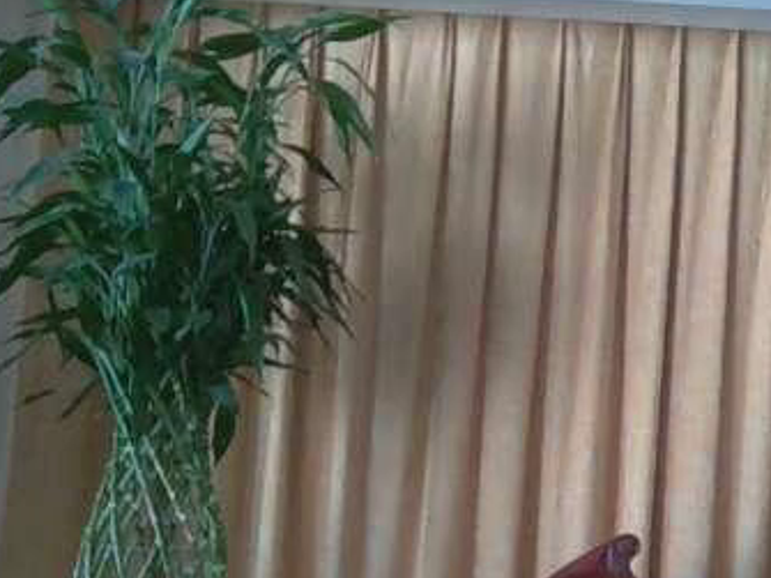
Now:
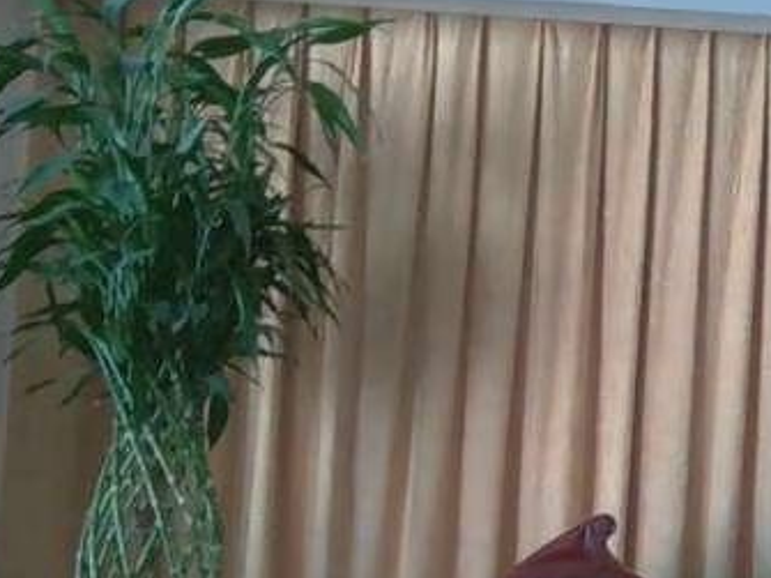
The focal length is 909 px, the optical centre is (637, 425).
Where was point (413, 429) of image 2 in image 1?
[428, 443]
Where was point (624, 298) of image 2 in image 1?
[649, 307]
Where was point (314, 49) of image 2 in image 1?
[328, 47]
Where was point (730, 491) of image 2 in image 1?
[760, 510]
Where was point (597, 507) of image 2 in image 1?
[619, 527]
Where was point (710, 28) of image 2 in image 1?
[738, 27]
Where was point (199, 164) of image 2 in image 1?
[204, 165]
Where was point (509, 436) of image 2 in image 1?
[528, 451]
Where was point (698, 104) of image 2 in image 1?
[726, 106]
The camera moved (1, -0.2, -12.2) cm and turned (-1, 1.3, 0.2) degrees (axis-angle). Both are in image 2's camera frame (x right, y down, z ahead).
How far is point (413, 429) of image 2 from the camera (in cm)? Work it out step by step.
Match in image 1: (428, 443)
Lens distortion: small
Corrected for the turn = (428, 443) rotated by (1, -1.3, -0.2) degrees = (406, 428)
Disparity in x = 406 - 413 = -7 px, too small to triangulate
Estimated depth ≈ 274.2 cm
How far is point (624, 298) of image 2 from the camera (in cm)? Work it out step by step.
Match in image 1: (649, 307)
Lens distortion: small
Corrected for the turn = (649, 307) rotated by (1, -1.3, -0.2) degrees = (628, 291)
Disparity in y = 291 - 298 = -7 px, too small to triangulate
Estimated depth ≈ 273.5 cm
